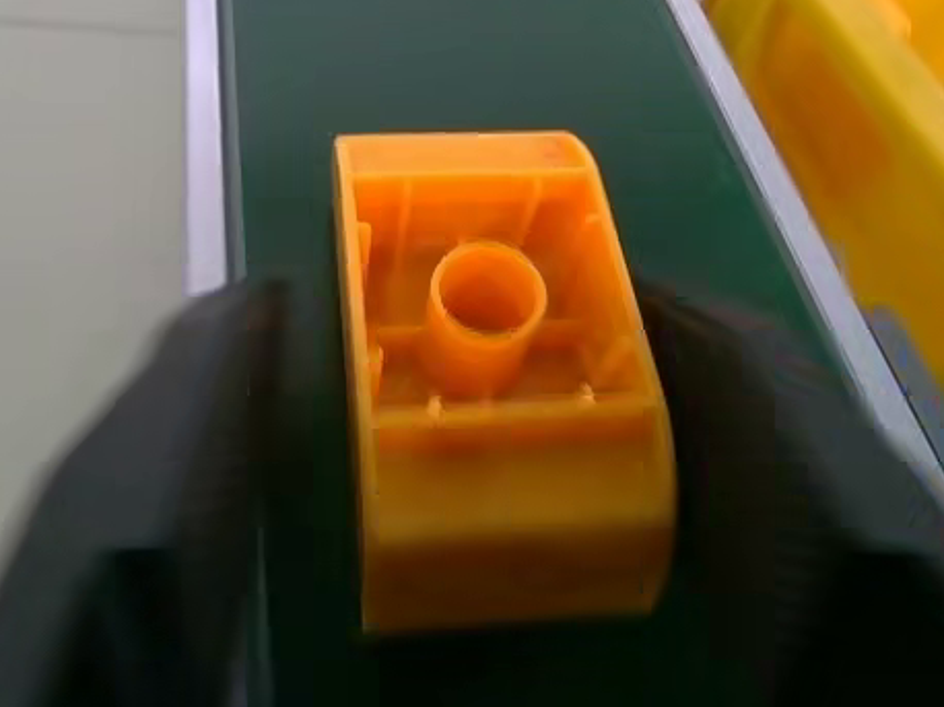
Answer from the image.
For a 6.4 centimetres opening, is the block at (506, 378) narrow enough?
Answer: yes
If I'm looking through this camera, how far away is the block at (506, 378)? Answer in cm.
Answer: about 9.6 centimetres
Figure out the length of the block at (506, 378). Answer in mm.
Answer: about 59 millimetres
